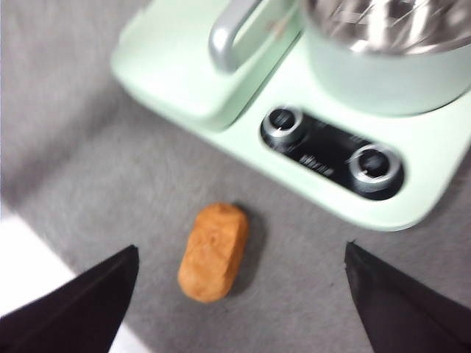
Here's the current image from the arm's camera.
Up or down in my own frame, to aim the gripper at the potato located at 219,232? Down.
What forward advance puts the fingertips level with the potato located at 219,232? 15.7 cm.
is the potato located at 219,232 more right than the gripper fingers No.
